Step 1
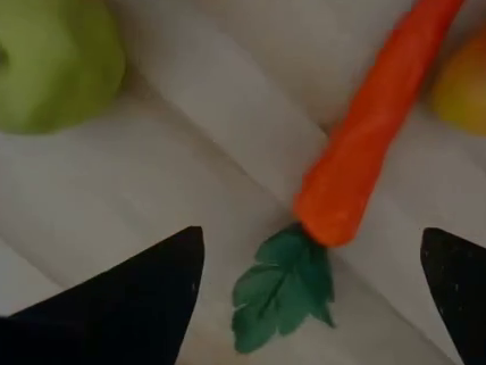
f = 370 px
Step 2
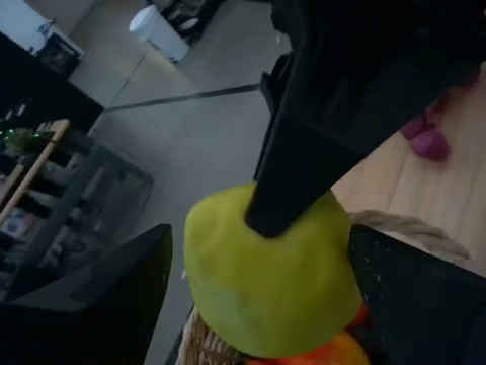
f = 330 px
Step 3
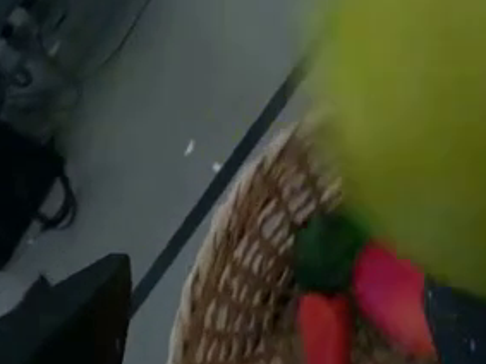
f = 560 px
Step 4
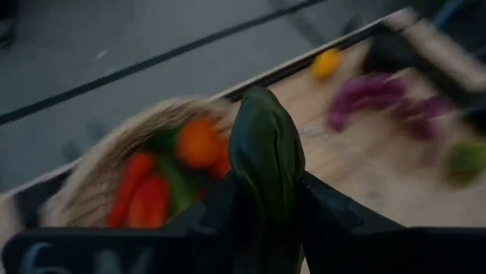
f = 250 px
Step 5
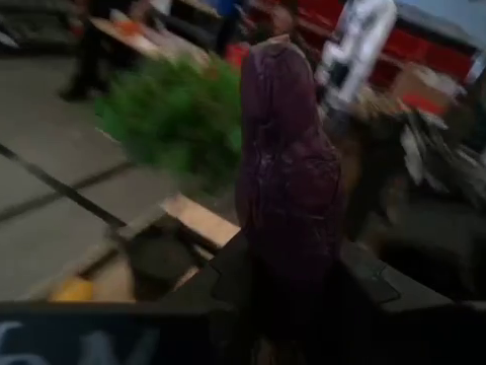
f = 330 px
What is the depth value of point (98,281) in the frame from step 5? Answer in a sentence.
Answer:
The range from the camera to point (98,281) in the frame from step 5 is 59.1 centimetres.
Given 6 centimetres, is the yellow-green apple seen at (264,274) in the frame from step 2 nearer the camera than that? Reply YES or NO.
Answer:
NO
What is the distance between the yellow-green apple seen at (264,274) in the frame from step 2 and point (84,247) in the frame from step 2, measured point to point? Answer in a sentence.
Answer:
As the crow flies, the yellow-green apple seen at (264,274) in the frame from step 2 to point (84,247) in the frame from step 2 is 281.6 centimetres.
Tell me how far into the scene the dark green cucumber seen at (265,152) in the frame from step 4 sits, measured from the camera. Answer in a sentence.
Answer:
The camera depth at the dark green cucumber seen at (265,152) in the frame from step 4 is 8.6 centimetres.
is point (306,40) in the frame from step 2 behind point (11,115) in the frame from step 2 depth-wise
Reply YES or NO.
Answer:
NO
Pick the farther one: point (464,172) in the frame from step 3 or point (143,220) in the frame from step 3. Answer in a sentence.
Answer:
Given point (464,172) in the frame from step 3 and point (143,220) in the frame from step 3, the farther one from the lens is point (143,220) in the frame from step 3.
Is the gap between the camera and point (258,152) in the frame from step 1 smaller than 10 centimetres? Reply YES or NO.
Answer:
NO
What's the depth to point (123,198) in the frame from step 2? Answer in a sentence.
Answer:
The image puts point (123,198) in the frame from step 2 at a depth of 293.1 centimetres.
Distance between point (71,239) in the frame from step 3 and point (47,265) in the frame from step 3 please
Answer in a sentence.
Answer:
The distance separating point (71,239) in the frame from step 3 and point (47,265) in the frame from step 3 is roughly 14.6 centimetres.
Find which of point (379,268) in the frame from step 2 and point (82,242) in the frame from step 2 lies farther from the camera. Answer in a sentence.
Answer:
Checking point (379,268) in the frame from step 2 against point (82,242) in the frame from step 2, the farther from the camera turns out to be point (82,242) in the frame from step 2.
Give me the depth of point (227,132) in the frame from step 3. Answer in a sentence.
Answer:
Point (227,132) in the frame from step 3 has a depth from the camera of 187.1 centimetres.
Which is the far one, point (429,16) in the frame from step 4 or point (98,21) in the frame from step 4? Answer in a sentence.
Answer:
Between point (98,21) in the frame from step 4 and point (429,16) in the frame from step 4, the one that lies farther from the camera is point (429,16) in the frame from step 4.
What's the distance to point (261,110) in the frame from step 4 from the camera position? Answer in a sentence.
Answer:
The estimated depth of point (261,110) in the frame from step 4 from the camera is 8.7 centimetres.
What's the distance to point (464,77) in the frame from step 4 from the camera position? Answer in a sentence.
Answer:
The distance between the lens and point (464,77) in the frame from step 4 is 66.3 centimetres.
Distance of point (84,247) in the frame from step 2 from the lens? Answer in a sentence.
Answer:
Point (84,247) in the frame from step 2 appears at a camera distance of 258.0 centimetres.
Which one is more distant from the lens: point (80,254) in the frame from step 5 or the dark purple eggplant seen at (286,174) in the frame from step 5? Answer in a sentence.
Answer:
Of point (80,254) in the frame from step 5 and the dark purple eggplant seen at (286,174) in the frame from step 5, the one sitting further away is point (80,254) in the frame from step 5.
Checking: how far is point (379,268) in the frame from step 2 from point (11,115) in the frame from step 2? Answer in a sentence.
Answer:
From point (379,268) in the frame from step 2 to point (11,115) in the frame from step 2 it is 410.4 centimetres.
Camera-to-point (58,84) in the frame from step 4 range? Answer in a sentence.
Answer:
Point (58,84) in the frame from step 4 sits 149.0 centimetres from the camera.
